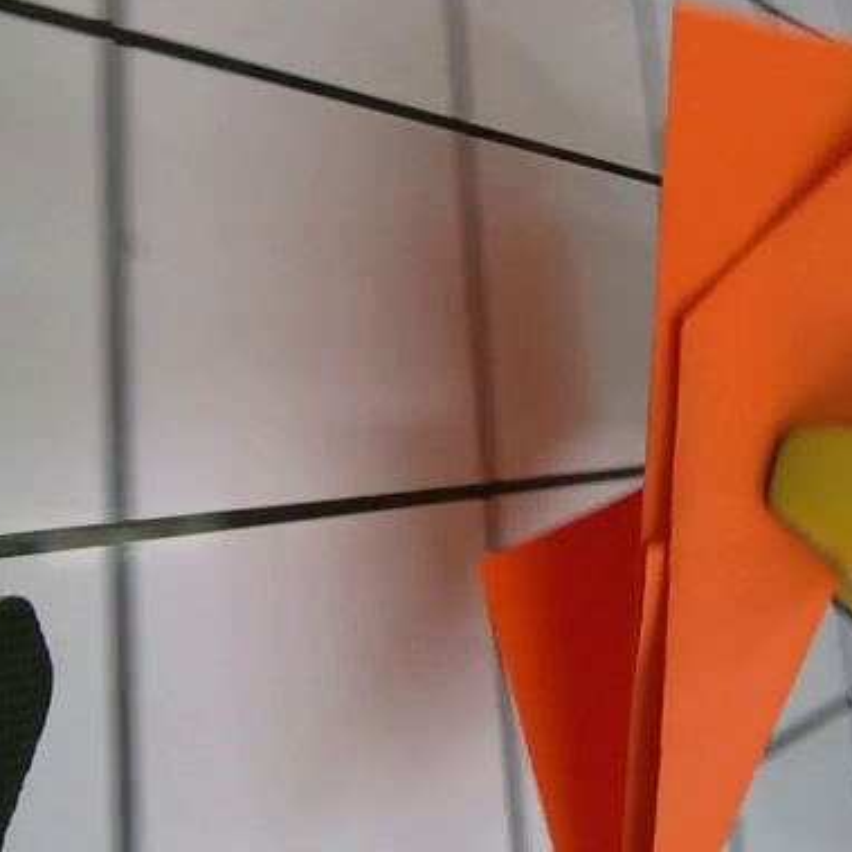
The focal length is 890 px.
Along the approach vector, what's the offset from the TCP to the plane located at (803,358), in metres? 0.071
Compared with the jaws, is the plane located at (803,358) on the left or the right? right
